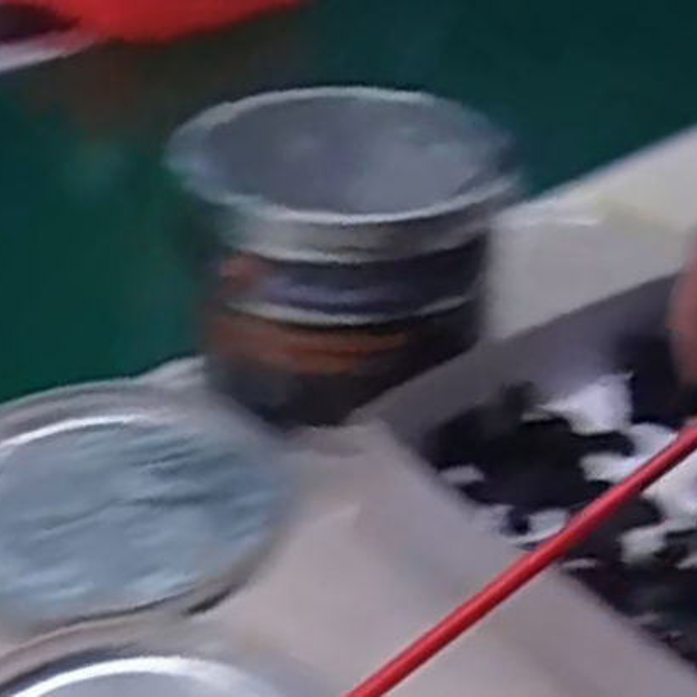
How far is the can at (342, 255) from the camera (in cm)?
52.9
